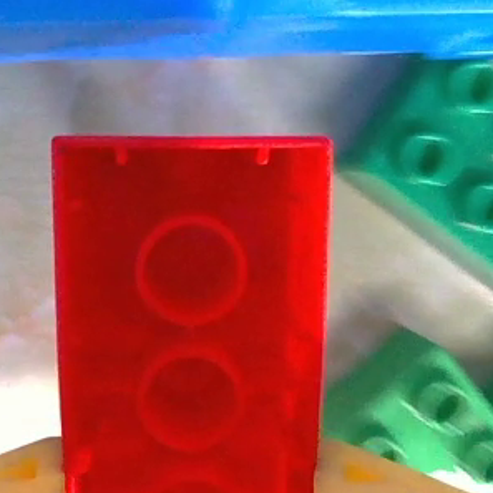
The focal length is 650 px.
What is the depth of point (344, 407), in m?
0.132
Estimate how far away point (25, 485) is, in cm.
7.6
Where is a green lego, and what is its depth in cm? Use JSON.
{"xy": [463, 150], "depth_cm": 12.2}
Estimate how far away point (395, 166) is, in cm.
12.1
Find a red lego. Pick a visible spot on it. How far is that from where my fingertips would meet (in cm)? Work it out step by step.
Where the fingertips would meet: at (188, 435), depth ≈ 9.5 cm
Red lego: at (190, 239), depth ≈ 7.6 cm
Forward = object depth - fingertip depth = 7.6 - 9.5 = -1.9 cm
Right of the fingertips ≈ 0.0 cm
Down from the fingertips ≈ -2.9 cm
Straight-line distance = √(forward² + right² + down²) = √((-1.9)² + 0.0² + (-2.9)²) = 3.5 cm
